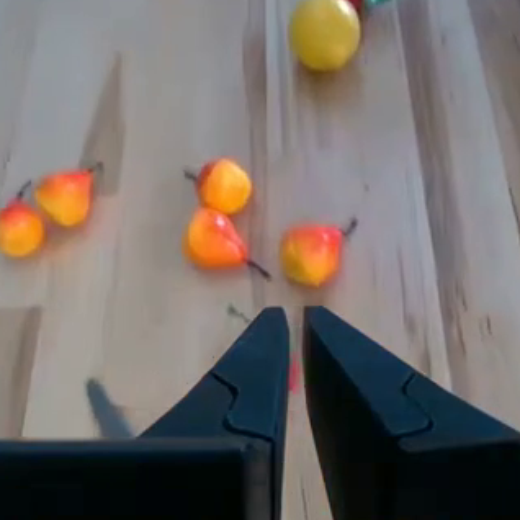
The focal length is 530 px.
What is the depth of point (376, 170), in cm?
30.3
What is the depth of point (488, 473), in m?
0.039
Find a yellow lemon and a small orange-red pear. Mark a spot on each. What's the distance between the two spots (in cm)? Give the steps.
Yellow lemon: at (326, 20), depth ≈ 30.9 cm
Small orange-red pear: at (311, 242), depth ≈ 26.3 cm
Gap across the image ≈ 13.0 cm
Depth gap = 30.9 - 26.3 = 4.6 cm
Distance = √(gap across the image² + depth gap²) = √(13.0² + 4.6²) = 13.8 cm
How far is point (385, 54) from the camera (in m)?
0.335
